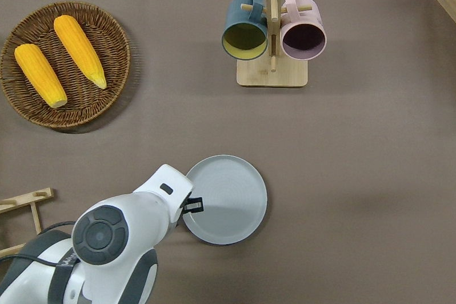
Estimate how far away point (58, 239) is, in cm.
55.0
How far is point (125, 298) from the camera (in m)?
0.512
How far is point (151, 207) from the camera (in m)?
0.561
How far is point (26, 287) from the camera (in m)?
0.502
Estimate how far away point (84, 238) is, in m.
0.481
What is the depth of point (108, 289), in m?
0.499
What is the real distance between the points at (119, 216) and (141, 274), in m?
0.092
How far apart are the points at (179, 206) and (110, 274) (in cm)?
15.6
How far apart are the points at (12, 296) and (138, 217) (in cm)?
17.2
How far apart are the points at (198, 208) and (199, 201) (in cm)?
1.4
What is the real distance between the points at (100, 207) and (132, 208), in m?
0.038
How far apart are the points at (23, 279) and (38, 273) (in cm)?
1.7
